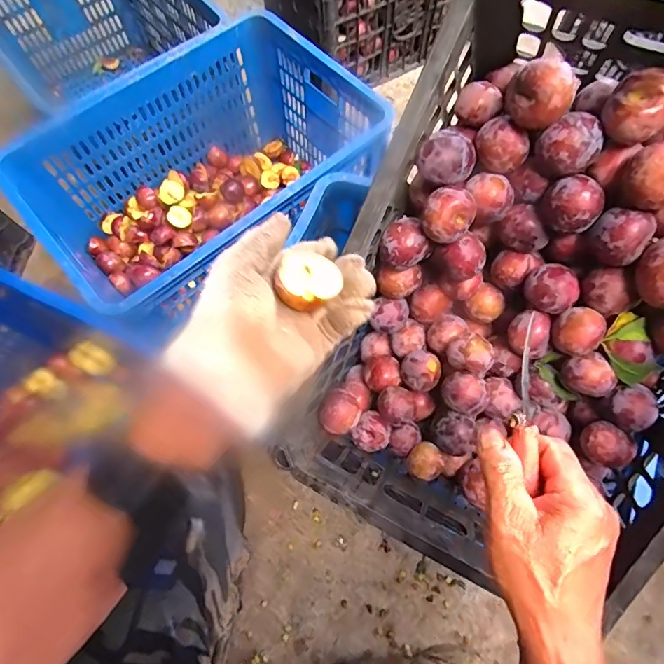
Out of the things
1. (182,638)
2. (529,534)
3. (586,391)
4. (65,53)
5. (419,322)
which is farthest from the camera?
(65,53)

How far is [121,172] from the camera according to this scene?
0.819 meters

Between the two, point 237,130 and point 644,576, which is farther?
point 237,130

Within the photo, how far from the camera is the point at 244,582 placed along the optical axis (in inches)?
27.30

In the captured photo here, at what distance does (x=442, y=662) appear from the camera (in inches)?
24.70

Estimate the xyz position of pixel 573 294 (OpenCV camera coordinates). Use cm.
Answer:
(24.7, -3.8, 43.2)

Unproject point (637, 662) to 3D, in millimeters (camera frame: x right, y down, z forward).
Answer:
(489, 528, 676)

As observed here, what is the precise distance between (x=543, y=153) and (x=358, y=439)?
355 mm

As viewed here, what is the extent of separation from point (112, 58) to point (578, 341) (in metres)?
1.384

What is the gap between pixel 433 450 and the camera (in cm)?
49.7

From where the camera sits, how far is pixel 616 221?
378 mm

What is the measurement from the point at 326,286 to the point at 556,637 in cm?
25.4

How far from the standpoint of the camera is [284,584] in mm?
700

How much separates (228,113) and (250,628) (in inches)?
37.96

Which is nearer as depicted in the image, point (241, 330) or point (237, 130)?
point (241, 330)

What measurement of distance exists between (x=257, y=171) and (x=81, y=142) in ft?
1.111

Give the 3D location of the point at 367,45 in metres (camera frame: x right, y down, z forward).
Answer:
(0.085, -0.686, 1.014)

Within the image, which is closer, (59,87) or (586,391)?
(586,391)

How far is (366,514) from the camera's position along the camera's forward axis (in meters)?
0.432

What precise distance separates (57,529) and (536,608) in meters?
0.282

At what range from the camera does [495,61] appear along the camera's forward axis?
42.5 centimetres

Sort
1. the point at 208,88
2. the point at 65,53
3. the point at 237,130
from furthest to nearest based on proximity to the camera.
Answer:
the point at 65,53 > the point at 237,130 > the point at 208,88

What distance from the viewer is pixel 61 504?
0.252 metres
